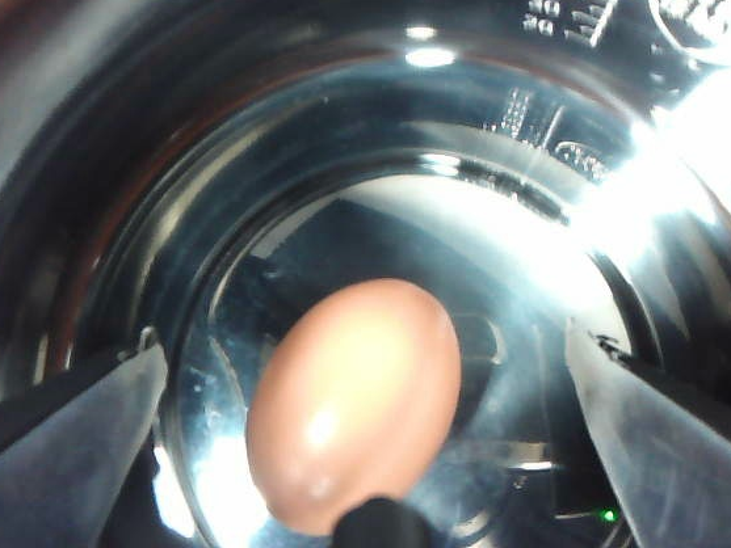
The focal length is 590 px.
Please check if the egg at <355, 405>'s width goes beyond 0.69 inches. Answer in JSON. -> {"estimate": true}
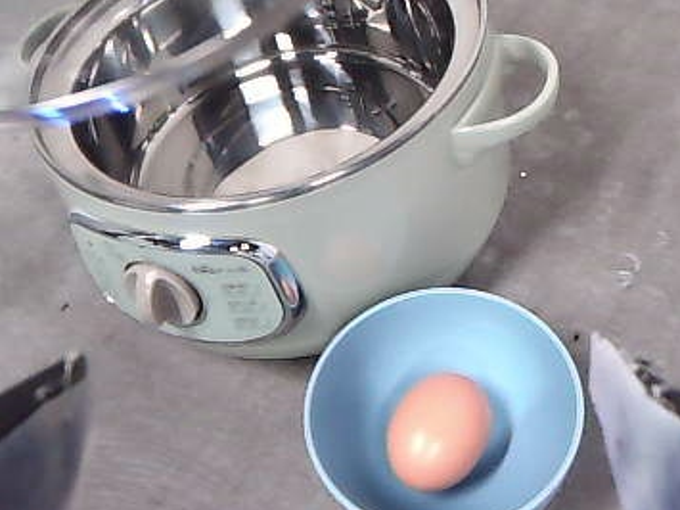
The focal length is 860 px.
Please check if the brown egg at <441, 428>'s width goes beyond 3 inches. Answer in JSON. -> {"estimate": false}
